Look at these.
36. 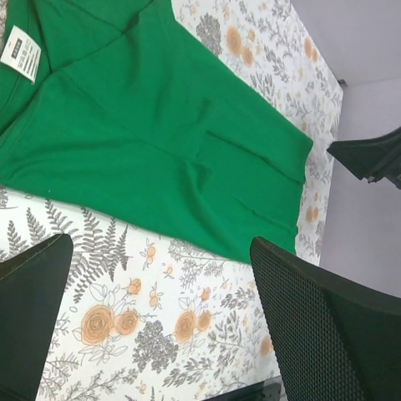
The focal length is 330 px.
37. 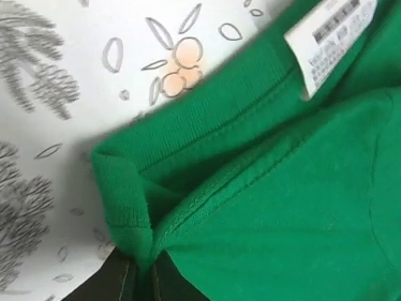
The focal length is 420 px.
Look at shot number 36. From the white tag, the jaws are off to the right as seen in the photo.
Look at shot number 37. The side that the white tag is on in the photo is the right.
